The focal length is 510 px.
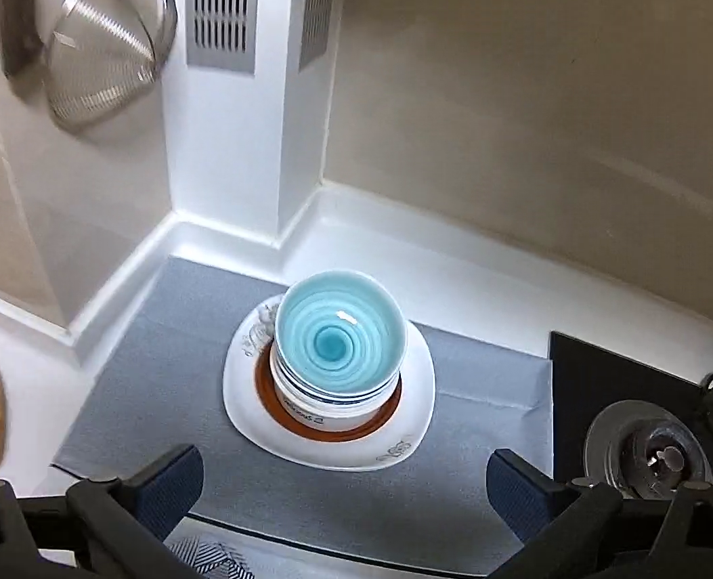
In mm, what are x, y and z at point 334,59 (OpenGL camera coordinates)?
(-25, 278, -563)

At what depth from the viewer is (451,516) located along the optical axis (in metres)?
0.437

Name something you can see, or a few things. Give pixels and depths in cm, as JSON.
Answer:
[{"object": "white floral plate", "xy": [419, 416], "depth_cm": 49.0}, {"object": "strainer", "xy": [101, 63], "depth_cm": 33.3}, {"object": "grey mat", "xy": [162, 395], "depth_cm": 48.1}, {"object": "brown plate", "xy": [261, 390], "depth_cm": 48.2}, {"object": "turquoise bowl", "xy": [339, 344], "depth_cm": 48.1}]

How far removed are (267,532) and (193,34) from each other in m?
0.482

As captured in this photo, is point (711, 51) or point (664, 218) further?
point (664, 218)

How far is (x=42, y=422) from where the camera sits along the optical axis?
0.440 meters

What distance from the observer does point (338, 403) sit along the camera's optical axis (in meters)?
0.443

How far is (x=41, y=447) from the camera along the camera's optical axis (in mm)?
420

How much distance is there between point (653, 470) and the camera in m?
0.470

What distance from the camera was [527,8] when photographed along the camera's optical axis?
0.460 meters

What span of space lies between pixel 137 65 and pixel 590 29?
45.0cm

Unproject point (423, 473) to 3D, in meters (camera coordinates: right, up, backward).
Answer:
(0.066, -0.178, -0.466)

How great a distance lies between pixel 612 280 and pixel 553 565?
26.39 inches

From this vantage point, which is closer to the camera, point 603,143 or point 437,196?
point 603,143

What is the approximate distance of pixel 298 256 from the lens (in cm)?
66.1

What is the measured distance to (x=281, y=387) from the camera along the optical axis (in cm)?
44.8

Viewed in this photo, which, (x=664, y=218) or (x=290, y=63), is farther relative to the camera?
(x=664, y=218)

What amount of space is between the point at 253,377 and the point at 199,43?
34.5 cm
